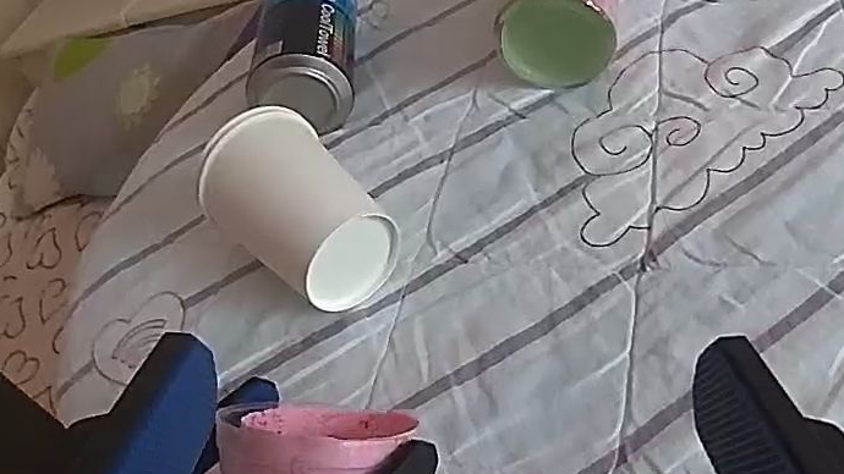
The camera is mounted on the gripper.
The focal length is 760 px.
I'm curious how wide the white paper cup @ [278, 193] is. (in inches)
2.4
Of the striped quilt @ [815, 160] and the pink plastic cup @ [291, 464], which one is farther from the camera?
striped quilt
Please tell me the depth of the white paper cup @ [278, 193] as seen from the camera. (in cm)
33.7
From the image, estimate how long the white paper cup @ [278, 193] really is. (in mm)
109
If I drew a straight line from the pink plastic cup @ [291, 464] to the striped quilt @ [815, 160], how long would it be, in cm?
25.4
